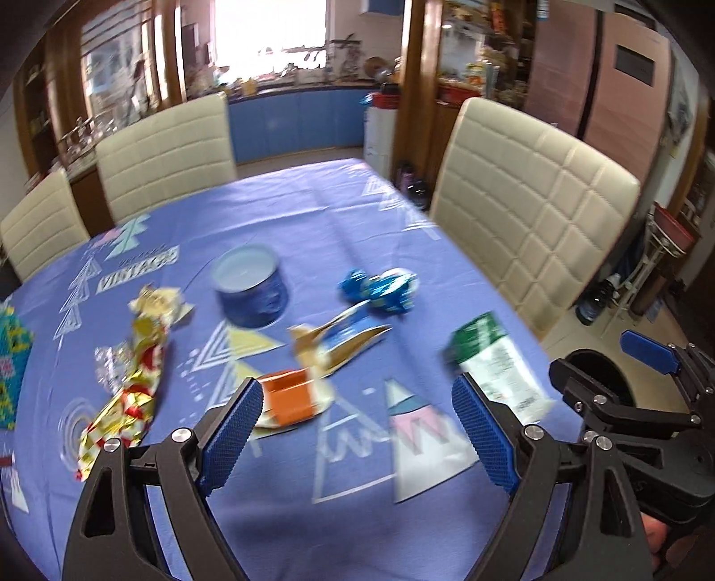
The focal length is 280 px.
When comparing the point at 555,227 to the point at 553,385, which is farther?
the point at 555,227

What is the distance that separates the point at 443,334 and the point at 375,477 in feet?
0.50

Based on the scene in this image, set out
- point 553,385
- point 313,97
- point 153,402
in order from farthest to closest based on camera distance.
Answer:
point 313,97 > point 153,402 > point 553,385

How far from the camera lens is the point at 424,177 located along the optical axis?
1743 millimetres

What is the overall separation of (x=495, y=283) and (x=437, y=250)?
0.23 m

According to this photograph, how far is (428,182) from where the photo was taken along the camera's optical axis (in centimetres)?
174.0

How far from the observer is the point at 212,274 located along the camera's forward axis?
0.802ft

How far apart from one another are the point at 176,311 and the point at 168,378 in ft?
0.27

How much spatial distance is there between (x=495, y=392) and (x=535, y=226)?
33.9cm

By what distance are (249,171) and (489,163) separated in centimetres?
260.5

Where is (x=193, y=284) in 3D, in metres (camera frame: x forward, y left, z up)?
(0.305, 0.209, 0.024)

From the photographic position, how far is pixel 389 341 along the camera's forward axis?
0.26 metres

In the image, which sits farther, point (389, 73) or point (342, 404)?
point (389, 73)

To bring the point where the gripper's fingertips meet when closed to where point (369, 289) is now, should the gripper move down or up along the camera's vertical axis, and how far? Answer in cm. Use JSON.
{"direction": "up", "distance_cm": 4.9}

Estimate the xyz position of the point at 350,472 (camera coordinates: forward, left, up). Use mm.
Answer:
(182, 6, -129)

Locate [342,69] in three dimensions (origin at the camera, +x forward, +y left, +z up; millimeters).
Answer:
(2421, 185, 2826)

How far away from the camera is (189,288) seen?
30.1 centimetres

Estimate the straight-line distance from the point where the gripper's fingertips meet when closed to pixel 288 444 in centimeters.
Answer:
11.5

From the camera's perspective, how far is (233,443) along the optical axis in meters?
0.08

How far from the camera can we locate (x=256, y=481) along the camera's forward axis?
0.564 feet

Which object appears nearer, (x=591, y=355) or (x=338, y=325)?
(x=338, y=325)

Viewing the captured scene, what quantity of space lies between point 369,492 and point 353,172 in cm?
53.9

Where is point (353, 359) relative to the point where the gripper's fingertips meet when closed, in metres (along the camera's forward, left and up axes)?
(0.118, 0.004, -0.016)

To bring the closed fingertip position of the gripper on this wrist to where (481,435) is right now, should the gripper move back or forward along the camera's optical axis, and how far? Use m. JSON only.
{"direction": "back", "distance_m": 0.046}

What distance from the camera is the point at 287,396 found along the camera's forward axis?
190 millimetres

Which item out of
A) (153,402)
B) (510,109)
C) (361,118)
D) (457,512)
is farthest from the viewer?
(361,118)

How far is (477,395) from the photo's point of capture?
9.3 cm
